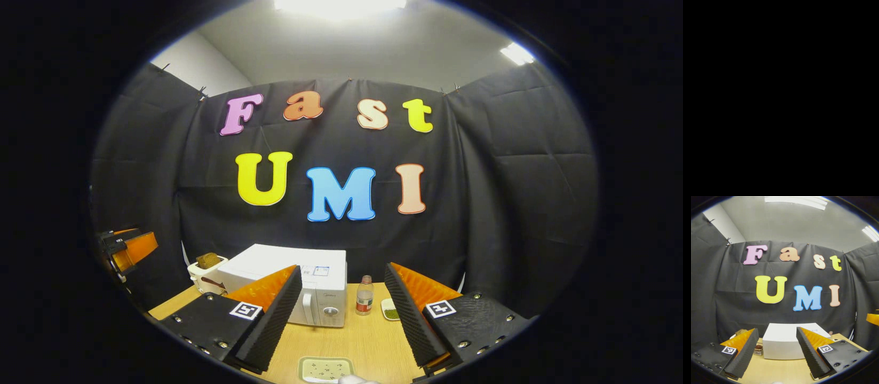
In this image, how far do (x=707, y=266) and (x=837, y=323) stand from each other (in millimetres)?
1777

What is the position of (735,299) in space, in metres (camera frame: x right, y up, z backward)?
(-0.524, -0.118, -0.765)

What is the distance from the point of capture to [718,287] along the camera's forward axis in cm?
72.7

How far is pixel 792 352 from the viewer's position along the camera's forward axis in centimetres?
37.4

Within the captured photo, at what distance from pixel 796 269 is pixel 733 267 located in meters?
0.767

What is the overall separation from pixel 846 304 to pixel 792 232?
6.888 ft

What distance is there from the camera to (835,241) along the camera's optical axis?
61.55 inches

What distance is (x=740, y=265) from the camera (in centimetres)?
87.4

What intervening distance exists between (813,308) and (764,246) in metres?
1.097

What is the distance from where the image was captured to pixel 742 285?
2.674 feet

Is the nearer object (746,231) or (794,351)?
(794,351)

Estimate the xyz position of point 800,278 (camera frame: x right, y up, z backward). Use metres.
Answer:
(0.174, 0.144, -0.941)

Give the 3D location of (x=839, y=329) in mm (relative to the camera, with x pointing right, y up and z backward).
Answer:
(772, -598, -851)

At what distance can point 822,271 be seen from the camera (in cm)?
101.0

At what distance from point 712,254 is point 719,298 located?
2.038 ft

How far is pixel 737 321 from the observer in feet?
2.414

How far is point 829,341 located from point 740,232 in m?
2.728

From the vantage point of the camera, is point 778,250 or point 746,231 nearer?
point 778,250

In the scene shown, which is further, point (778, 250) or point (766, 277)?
point (778, 250)

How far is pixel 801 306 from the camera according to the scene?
2.879 feet

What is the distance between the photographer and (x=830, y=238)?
1.544 meters

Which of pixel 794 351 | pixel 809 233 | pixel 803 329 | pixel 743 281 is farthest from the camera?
pixel 809 233

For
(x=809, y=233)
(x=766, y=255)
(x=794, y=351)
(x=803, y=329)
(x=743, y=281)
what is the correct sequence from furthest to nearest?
(x=809, y=233) > (x=766, y=255) > (x=743, y=281) > (x=794, y=351) > (x=803, y=329)
